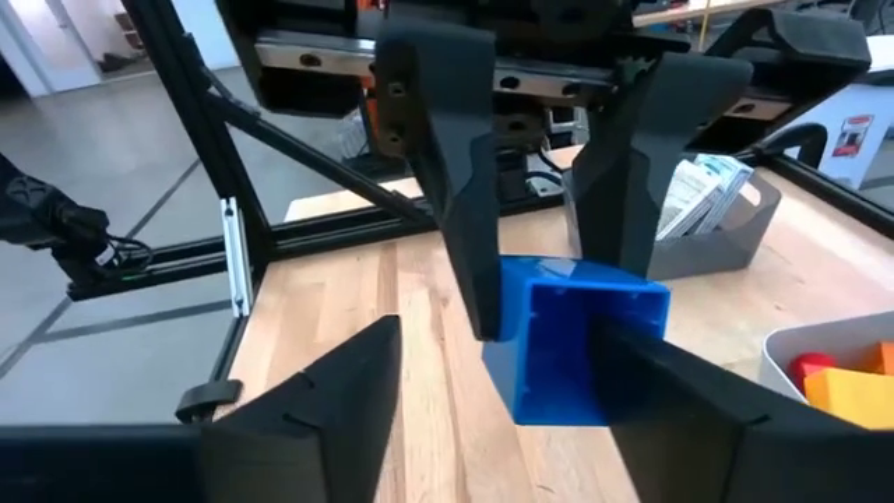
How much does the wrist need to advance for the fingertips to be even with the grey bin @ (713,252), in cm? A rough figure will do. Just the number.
34
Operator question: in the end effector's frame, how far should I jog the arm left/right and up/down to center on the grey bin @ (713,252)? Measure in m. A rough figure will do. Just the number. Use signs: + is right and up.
0.26, -0.11
